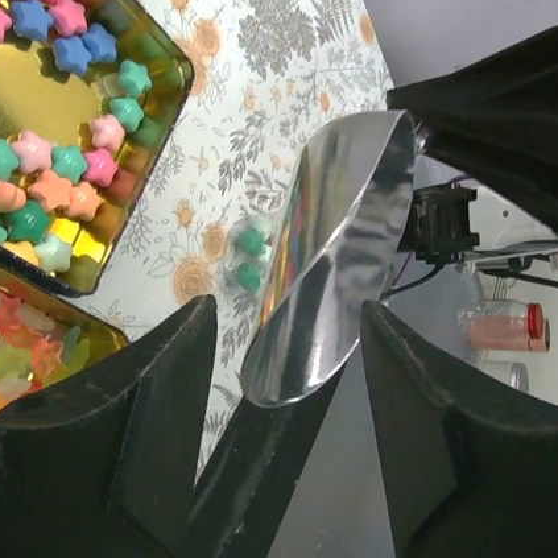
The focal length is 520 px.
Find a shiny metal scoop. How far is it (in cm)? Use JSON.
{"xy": [347, 205], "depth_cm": 15.5}
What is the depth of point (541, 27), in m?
0.67
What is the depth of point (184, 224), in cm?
39.8
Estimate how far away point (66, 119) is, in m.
0.32
